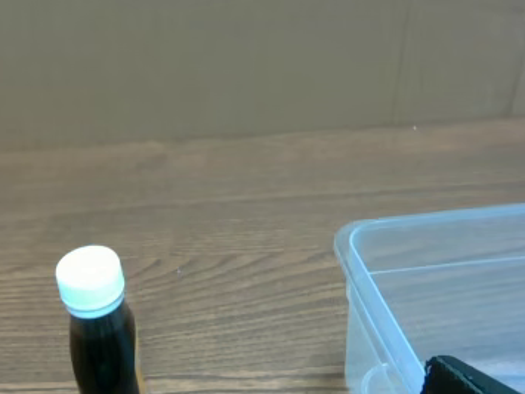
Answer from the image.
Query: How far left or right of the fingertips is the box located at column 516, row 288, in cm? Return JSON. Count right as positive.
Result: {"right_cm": 19.2}
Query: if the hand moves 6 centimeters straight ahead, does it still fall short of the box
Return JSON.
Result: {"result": true}
